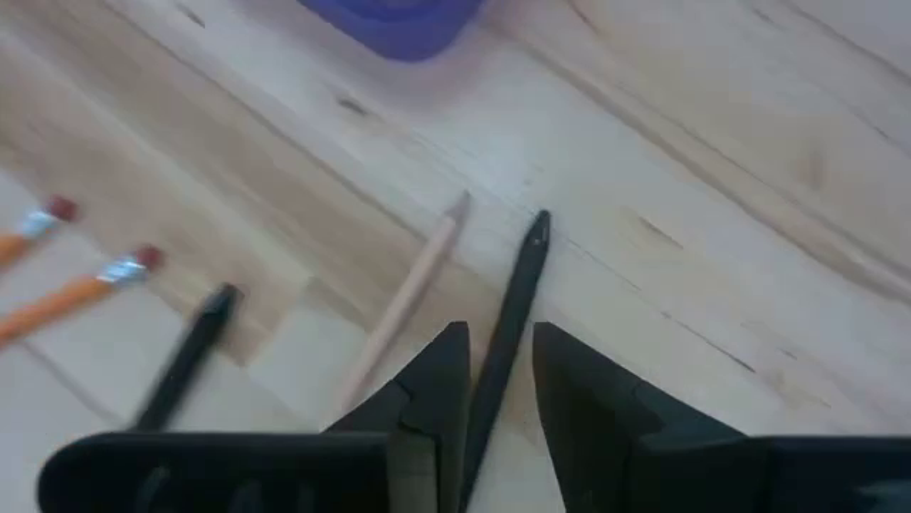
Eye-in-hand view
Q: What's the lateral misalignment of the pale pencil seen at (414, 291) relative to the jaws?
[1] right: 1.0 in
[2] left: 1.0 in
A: [2]
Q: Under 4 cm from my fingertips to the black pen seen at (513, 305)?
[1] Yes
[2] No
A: [2]
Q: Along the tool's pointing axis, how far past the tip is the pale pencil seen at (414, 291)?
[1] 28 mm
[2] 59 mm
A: [2]
